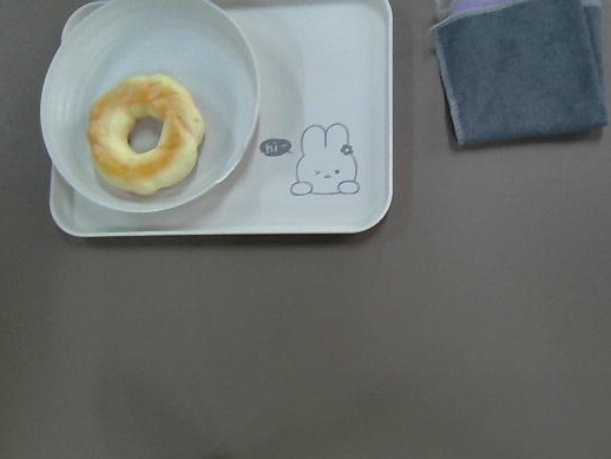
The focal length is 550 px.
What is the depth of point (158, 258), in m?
0.481
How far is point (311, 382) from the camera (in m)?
0.453
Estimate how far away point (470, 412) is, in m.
0.435
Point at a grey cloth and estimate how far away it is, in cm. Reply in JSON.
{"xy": [520, 61], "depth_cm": 45.2}
